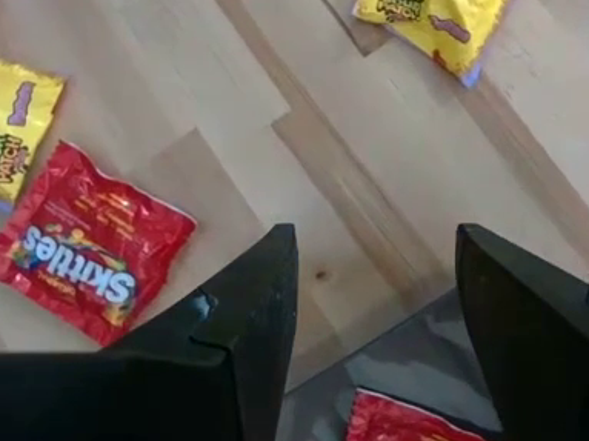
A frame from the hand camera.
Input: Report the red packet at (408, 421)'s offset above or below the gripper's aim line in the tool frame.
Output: 4.9 inches down
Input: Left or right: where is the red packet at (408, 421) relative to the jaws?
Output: right
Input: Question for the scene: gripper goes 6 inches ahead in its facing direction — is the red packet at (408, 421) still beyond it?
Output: no
